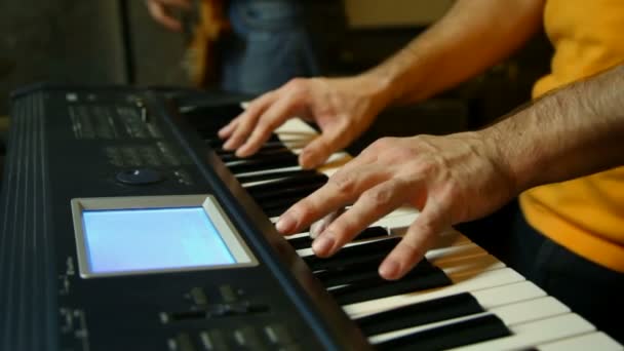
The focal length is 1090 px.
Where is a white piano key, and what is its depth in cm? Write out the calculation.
Position in the image: (502, 313)
Endpoints: (368, 338), (563, 305)
Span in pixels = √((563 - 368)² + (338 - 305)²) = 198 px
Physical span ≈ 13.4 cm
Distance from the camera = focal length · physical span / span in pixels = 1090 · 13.4 / 198 = 73.8 cm
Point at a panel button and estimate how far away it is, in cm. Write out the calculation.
Position in the image: (140, 177)
Endpoints: (116, 177), (163, 177)
Span in pixels = 163 - 116 = 47 px
Physical span ≈ 3.9 cm
Distance from the camera = focal length · physical span / span in pixels = 1090 · 3.9 / 47 = 90.4 cm
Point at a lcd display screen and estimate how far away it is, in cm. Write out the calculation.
Position in the image: (152, 239)
Endpoints: (84, 239), (226, 245)
Span in pixels = √((226 - 84)² + (245 - 239)²) = 142 px
Physical span ≈ 10.4 cm
Distance from the camera = focal length · physical span / span in pixels = 1090 · 10.4 / 142 = 79.8 cm
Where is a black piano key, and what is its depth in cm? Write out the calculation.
Position in the image: (420, 314)
Endpoints: (359, 326), (477, 302)
Span in pixels = √((477 - 359)² + (326 - 302)²) = 120 px
Physical span ≈ 8.1 cm
Distance from the camera = focal length · physical span / span in pixels = 1090 · 8.1 / 120 = 73.6 cm
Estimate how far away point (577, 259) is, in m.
0.949
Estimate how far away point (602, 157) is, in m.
0.811
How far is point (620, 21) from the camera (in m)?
0.954
